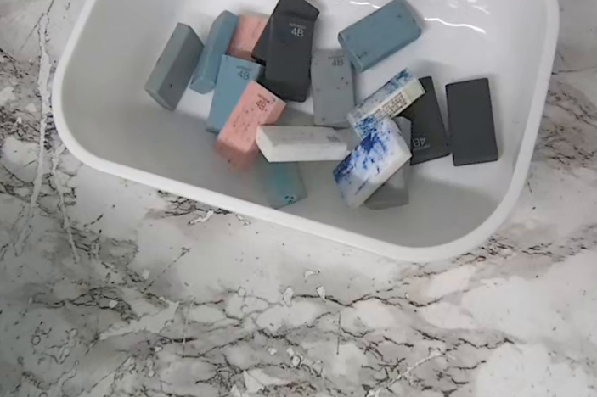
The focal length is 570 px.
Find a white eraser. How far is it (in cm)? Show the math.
Location: (285, 142)
Edge pixels: (257, 143), (346, 143)
Size in the image = 346 - 257 = 89 px
Physical size ≈ 4.9 cm
Depth = focal length × physical size / size in the image = 570 × 4.9 / 89 = 31.4 cm
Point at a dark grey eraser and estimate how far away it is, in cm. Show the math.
Location: (177, 61)
Edge pixels: (157, 101), (194, 31)
Size in the image = √((194 - 157)² + (101 - 31)²) = 79 px
Physical size ≈ 4.6 cm
Depth = focal length × physical size / size in the image = 570 × 4.6 / 79 = 33.2 cm
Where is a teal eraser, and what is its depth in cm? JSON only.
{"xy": [223, 25], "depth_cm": 34.7}
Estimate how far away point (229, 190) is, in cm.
33.6
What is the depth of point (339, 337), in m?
0.310
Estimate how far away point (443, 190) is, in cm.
32.3
